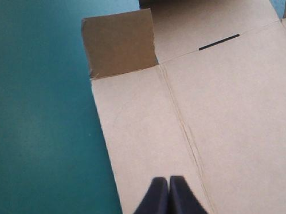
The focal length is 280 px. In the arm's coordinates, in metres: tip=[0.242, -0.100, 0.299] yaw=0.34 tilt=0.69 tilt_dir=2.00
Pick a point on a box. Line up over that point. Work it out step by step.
Box: at (243, 131)
Going straight down, the gripper lands at: (183, 211)
Gap right in the picture ≈ 0.079 m
Gap up in the picture ≈ 0.092 m
Picture right, in the arm's axes = (cos(yaw), sin(yaw)) = (cos(0.34), sin(0.34)) = (0.943, 0.333)
Picture up, in the arm's axes = (-sin(yaw), cos(yaw)) = (-0.333, 0.943)
Move = gap right * picture right + gap up * picture up = 0.079 * (0.943, 0.333) + 0.092 * (-0.333, 0.943) = (0.044, 0.113) m
Goal = tip + move = (0.242, -0.100) + (0.044, 0.113) = (0.286, 0.013) m
Distance to move = sqrt(0.044^2 + 0.113^2) = 0.121 m
Lined up already (within 0.02 m)? 0.121 >= 0.02, so no
